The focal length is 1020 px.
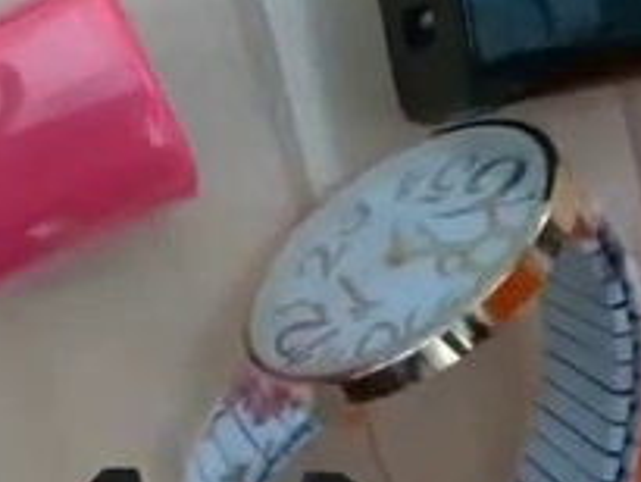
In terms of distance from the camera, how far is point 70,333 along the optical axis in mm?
135

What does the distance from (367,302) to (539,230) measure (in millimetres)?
20

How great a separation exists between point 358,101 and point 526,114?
0.023 metres

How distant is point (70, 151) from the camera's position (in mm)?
107

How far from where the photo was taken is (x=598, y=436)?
0.441 feet

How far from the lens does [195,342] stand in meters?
0.138

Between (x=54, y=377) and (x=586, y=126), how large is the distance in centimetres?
8.0

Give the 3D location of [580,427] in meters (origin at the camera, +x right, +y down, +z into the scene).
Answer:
(0.033, 0.024, 0.137)

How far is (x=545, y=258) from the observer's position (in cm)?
11.0

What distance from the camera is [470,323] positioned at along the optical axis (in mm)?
107

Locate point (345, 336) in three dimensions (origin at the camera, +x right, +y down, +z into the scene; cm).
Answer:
(0.2, 1.1, 11.4)

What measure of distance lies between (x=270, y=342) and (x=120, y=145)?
0.099 ft

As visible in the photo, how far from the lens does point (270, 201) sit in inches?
5.52

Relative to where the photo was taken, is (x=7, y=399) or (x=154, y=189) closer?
(x=154, y=189)

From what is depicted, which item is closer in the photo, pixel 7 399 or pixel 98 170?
pixel 98 170

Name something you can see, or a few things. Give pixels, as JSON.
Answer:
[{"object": "striped stretchy band", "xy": [592, 424]}]

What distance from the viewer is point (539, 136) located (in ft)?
0.397
